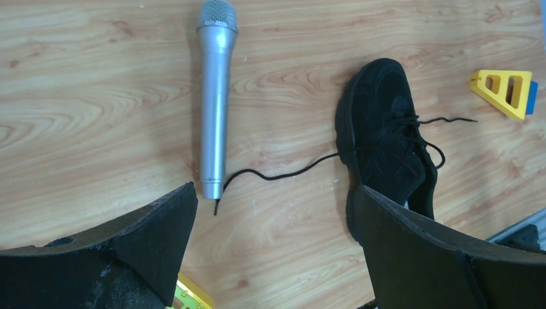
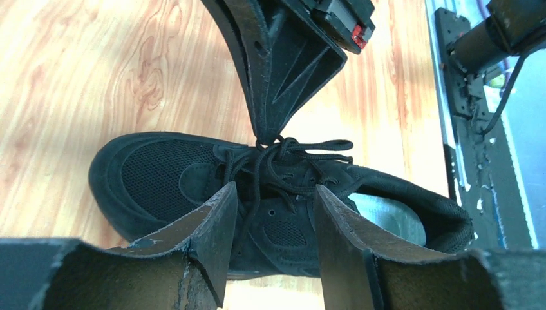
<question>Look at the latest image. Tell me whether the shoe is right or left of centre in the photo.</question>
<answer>Left.</answer>
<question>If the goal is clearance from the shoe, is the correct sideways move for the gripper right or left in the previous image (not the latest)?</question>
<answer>Left.</answer>
